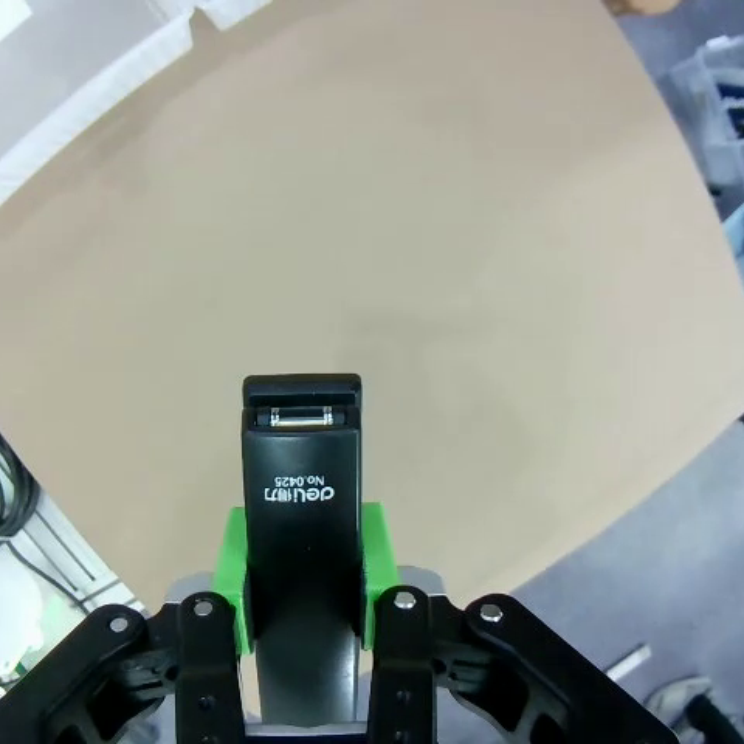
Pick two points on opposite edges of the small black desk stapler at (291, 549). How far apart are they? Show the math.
True size ≈ 2.6 cm
Endpoints: (247, 550), (363, 548)
Size in pixels = √((363 - 247)² + (550 - 548)²) = 116 px
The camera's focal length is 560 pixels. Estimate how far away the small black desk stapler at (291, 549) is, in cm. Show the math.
Distance from the camera = focal length × true size / size in pixels = 560 × 2.6 / 116 = 12.6 cm
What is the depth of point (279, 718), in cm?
12.8
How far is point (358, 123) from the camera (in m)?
0.354
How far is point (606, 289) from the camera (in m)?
0.382
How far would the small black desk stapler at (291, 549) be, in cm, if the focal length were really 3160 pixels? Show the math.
Distance from the camera = focal length × true size / size in pixels = 3160 × 2.6 / 116 = 70.8 cm
